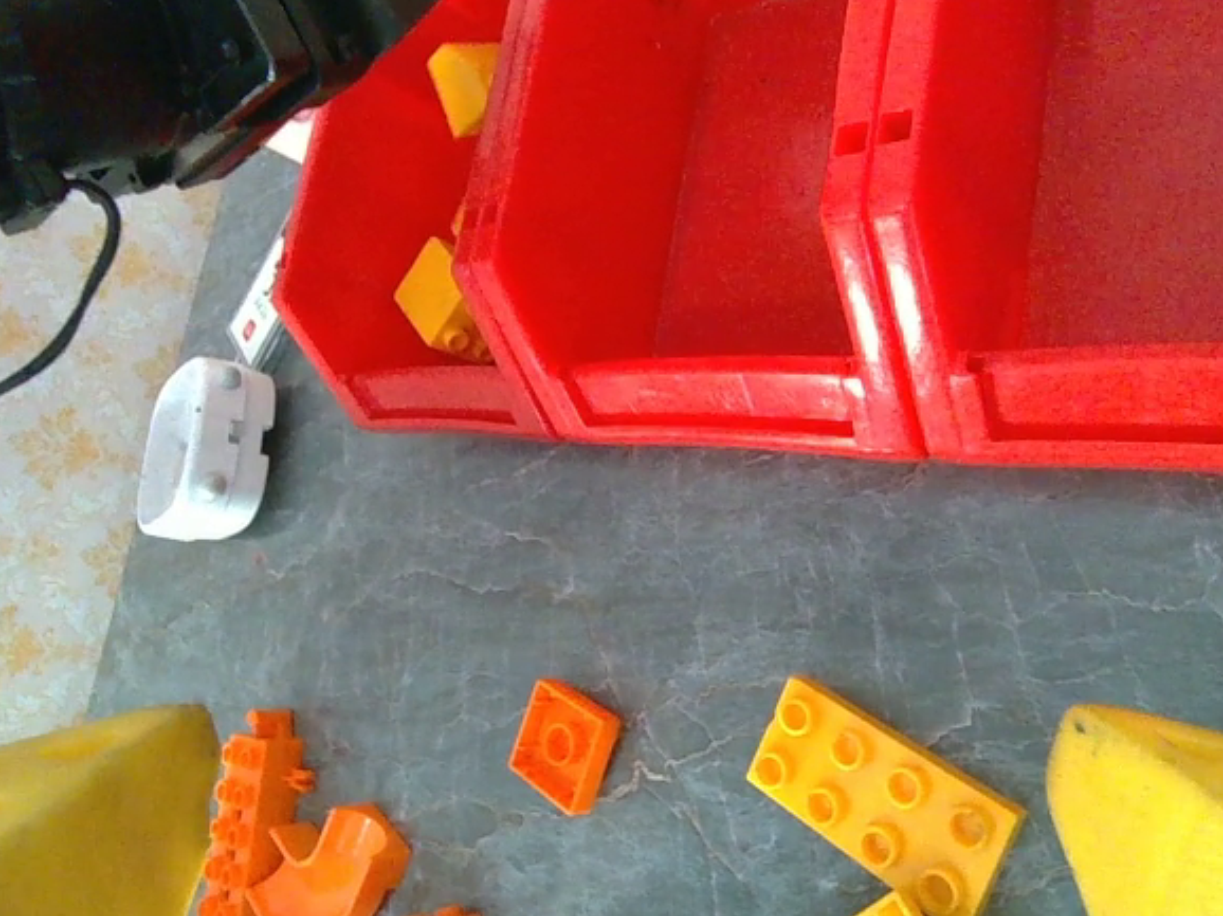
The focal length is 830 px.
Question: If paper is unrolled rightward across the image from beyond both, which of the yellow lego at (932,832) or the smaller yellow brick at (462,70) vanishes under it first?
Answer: the smaller yellow brick

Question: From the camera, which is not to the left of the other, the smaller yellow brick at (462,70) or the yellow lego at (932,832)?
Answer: the yellow lego

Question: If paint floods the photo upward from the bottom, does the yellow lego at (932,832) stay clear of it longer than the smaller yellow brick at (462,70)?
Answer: no

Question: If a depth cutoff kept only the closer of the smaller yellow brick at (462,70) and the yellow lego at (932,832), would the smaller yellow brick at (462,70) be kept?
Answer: no

